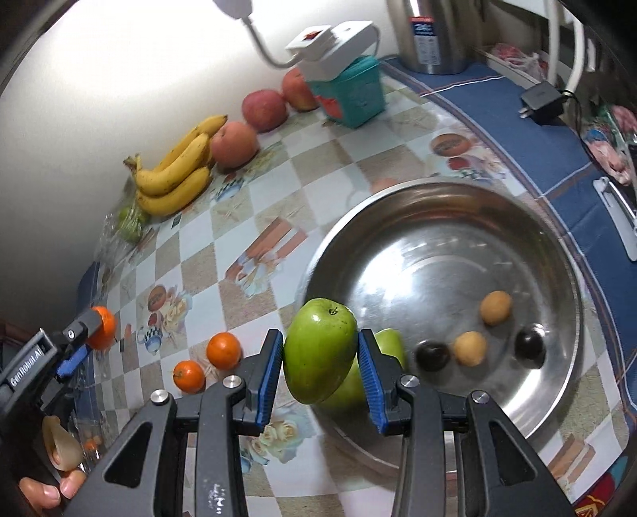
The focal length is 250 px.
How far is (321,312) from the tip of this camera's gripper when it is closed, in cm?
2.5

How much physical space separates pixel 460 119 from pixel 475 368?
0.292 metres

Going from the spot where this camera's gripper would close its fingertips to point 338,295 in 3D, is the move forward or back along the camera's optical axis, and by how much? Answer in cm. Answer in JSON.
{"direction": "forward", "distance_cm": 7.7}

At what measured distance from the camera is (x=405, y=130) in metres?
0.253

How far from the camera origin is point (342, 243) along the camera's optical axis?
0.664 feet

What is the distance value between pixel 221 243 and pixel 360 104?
0.250m

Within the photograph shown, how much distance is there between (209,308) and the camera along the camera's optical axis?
0.868 ft

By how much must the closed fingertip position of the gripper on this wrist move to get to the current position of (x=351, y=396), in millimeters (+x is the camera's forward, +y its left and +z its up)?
(30, -24, -52)

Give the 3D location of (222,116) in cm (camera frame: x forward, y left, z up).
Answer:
(32.5, 15.9, 26.4)

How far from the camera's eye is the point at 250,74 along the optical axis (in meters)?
0.319

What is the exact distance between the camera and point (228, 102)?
0.348 metres

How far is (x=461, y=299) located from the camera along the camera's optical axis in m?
0.175

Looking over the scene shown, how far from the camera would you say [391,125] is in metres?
0.263

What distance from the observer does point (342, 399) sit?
16.5 centimetres

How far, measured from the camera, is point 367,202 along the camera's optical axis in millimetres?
198

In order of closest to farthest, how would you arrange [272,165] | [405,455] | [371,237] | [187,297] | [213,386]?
[405,455], [213,386], [371,237], [187,297], [272,165]

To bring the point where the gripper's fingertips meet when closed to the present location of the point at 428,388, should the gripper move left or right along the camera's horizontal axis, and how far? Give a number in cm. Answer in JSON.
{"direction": "right", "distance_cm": 3.6}

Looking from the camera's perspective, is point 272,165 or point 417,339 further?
point 272,165

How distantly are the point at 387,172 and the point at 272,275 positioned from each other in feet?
0.540

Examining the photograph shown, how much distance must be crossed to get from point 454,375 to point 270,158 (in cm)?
33.8

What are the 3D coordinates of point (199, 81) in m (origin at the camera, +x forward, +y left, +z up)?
(0.300, 0.214, 0.349)

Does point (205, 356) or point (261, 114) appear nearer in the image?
point (205, 356)

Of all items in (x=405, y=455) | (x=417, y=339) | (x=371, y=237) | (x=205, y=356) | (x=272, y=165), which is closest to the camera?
(x=405, y=455)

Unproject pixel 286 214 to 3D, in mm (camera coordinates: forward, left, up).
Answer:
(266, 34, 66)

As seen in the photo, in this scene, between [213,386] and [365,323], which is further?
[365,323]

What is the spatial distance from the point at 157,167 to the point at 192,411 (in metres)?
0.438

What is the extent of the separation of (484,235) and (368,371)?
17.3 centimetres
